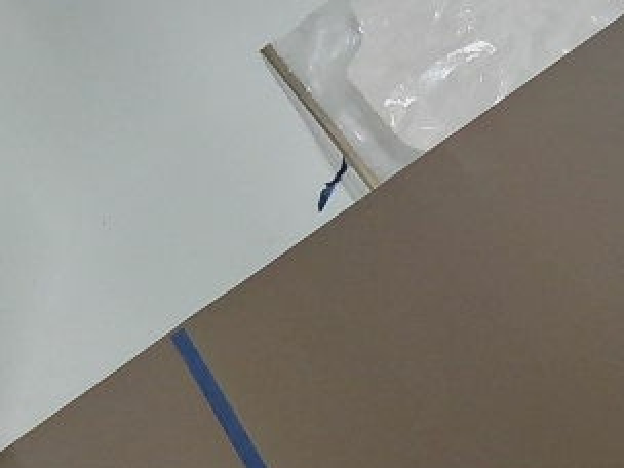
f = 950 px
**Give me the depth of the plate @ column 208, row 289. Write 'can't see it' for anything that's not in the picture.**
can't see it

**depth from camera for the point at column 93, row 300**
I'd estimate 79.4 cm.

**Find the plastic bag and give the pixel. Write 'can't see it' for anything that's not in the picture.**
column 466, row 31

